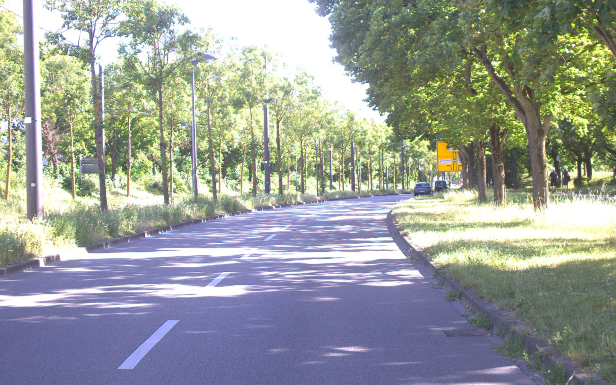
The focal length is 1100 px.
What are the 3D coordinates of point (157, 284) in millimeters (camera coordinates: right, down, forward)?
(-2128, 1363, 15779)

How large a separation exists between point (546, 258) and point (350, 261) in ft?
13.9

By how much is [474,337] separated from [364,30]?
20964mm

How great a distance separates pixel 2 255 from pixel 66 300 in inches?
153

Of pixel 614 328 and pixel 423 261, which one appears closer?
pixel 614 328

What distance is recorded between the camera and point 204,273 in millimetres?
17628

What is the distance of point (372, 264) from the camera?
62.9 ft

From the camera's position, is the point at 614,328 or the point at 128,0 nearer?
the point at 614,328

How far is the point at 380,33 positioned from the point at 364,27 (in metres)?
2.38

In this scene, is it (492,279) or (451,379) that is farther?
(492,279)

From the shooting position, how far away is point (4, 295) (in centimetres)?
1430

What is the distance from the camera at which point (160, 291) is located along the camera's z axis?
14809mm

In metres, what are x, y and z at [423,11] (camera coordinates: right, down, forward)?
(3.01, -4.51, 28.22)

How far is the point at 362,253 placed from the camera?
21.9 m

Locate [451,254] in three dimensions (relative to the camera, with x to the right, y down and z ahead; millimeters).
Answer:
(2470, 1105, 18651)

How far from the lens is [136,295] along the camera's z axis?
47.1 feet

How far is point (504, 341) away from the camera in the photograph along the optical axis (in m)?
10.3

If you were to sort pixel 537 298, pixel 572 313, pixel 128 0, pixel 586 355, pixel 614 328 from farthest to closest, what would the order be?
pixel 128 0 → pixel 537 298 → pixel 572 313 → pixel 614 328 → pixel 586 355

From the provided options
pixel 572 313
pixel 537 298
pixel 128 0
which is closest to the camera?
pixel 572 313

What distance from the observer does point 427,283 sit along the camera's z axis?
52.3 feet

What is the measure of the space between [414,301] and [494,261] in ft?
11.3

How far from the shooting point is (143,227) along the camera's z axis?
28713 millimetres

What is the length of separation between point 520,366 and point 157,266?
10.9 m
